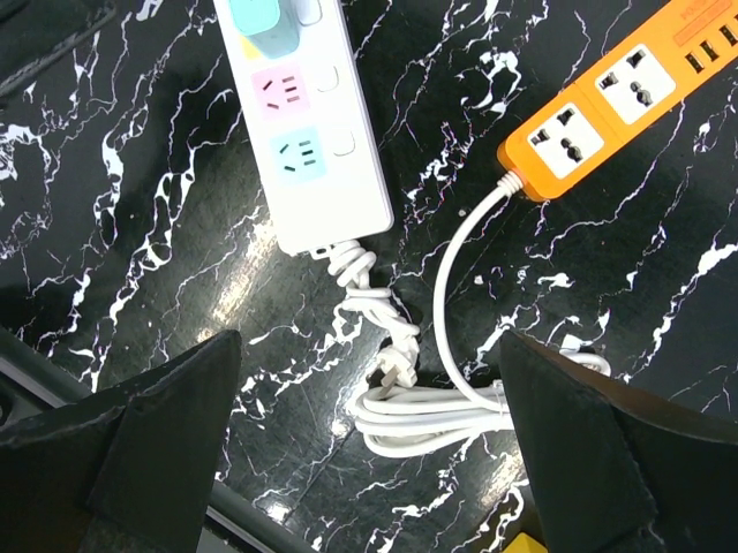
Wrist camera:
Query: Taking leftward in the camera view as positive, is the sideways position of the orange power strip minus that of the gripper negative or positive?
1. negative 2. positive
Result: 1.
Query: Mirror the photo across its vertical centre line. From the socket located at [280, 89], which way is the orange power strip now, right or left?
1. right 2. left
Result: 2.
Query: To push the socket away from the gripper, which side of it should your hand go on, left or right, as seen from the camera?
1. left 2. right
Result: 2.
